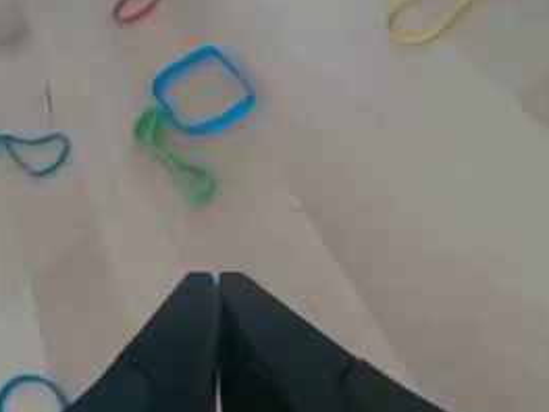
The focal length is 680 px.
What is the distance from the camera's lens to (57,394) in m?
0.301

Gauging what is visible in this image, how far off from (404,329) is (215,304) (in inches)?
6.85

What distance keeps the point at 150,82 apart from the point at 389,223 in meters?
0.175

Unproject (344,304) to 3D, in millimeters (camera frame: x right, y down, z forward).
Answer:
(25, 38, 270)

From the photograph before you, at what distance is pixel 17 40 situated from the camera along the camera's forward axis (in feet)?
1.555

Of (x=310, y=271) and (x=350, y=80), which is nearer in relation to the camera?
(x=310, y=271)

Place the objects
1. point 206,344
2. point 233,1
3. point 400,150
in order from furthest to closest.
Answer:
point 233,1 > point 400,150 > point 206,344

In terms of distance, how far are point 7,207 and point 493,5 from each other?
0.906 feet

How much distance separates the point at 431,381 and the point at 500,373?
2.2 cm

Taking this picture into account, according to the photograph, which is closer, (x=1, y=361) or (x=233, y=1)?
(x=1, y=361)

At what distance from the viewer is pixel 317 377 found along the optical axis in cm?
7.3

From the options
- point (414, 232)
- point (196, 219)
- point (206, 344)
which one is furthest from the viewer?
point (196, 219)

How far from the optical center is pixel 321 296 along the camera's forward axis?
0.275m

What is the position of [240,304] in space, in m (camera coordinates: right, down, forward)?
(-0.005, 0.014, 0.095)

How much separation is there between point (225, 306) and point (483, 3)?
26.1 centimetres

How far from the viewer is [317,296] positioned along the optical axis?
276 millimetres

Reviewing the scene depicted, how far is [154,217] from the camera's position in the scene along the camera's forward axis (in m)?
0.332

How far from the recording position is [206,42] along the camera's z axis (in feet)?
1.252

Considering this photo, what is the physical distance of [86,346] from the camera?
308 mm

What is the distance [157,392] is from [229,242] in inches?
9.45

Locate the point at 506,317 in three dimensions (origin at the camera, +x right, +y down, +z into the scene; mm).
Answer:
(76, 37, 245)

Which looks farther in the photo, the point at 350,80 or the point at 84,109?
the point at 84,109

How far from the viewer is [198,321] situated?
0.085 meters
